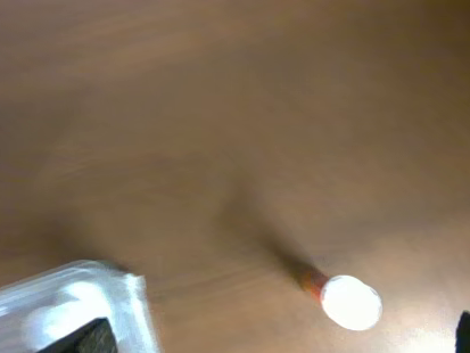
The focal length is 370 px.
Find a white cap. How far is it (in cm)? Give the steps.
Position in the image: (348, 297)
Edges: (338, 324), (363, 283)
Span in the image = √((363 - 338)² + (324 - 283)²) = 48 px
Physical span ≈ 3.4 cm
Distance from the camera = focal length · physical span / span in the image = 370 · 3.4 / 48 = 26.2 cm
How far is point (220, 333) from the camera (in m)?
0.39
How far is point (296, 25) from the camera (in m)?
0.44
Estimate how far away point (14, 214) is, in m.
0.39
